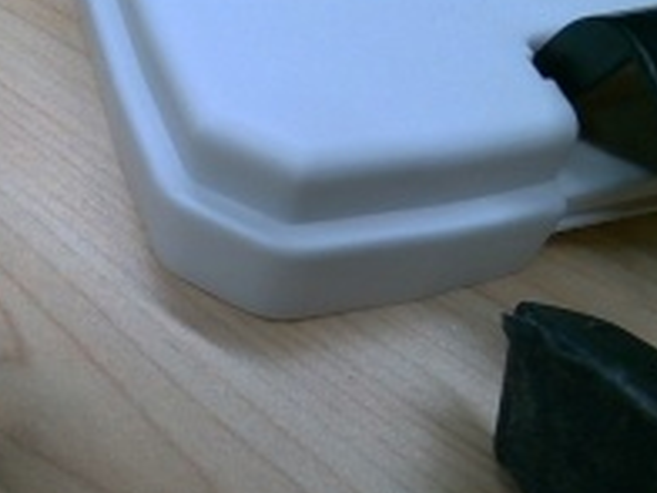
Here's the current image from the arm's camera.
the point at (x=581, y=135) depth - 115 mm
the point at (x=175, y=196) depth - 103 mm
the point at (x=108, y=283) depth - 116 mm
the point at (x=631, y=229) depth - 144 mm
